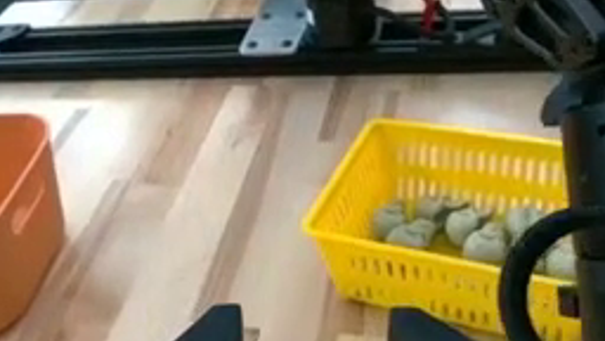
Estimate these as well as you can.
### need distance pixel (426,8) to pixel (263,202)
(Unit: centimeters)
22.8 centimeters

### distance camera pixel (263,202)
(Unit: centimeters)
51.5 centimeters

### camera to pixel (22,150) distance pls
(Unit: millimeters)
494 millimeters

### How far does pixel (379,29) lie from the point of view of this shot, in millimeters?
645 millimeters

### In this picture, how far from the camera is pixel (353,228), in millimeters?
444 millimeters

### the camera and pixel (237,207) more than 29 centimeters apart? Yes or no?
yes

